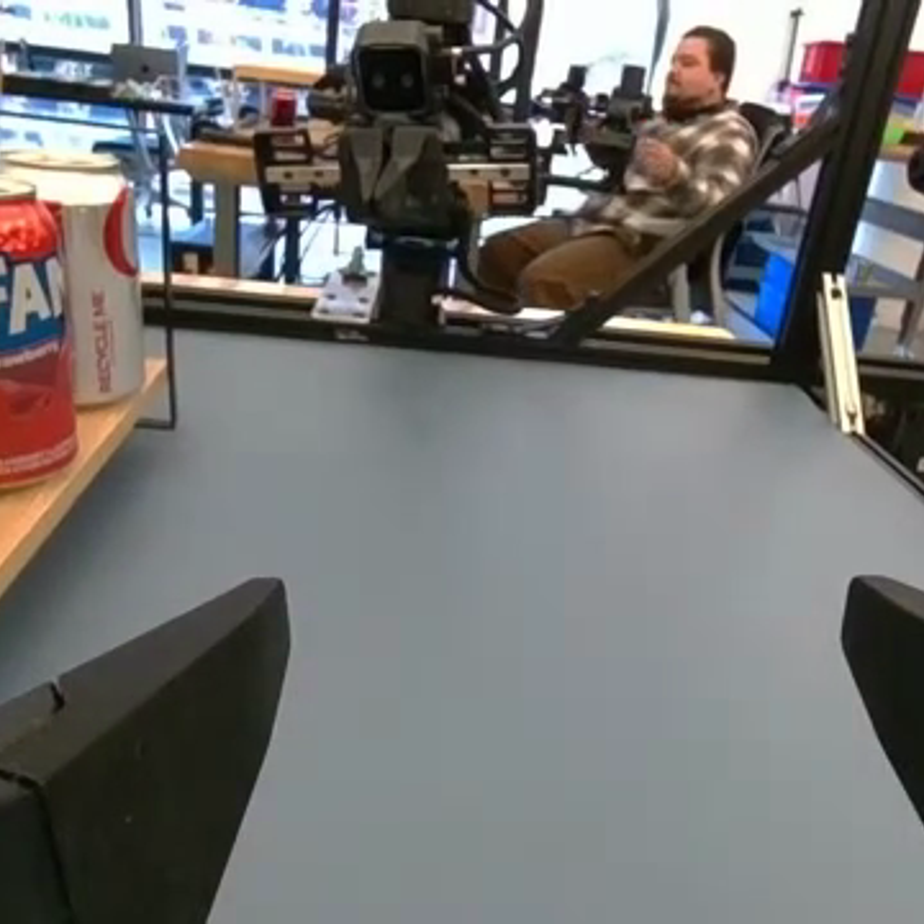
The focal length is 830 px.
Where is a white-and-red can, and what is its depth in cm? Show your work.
Pixel: (80, 180)
Edges: (56, 152), (134, 391)
Size in the image = sqrt((134 - 56)**2 + (391 - 152)**2) = 251 px
True size ~ 12.7 cm
Depth = focal length * true size / size in the image = 830 * 12.7 / 251 = 42.0 cm
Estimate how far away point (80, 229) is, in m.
0.40
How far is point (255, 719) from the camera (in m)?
0.09
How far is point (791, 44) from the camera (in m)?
3.67
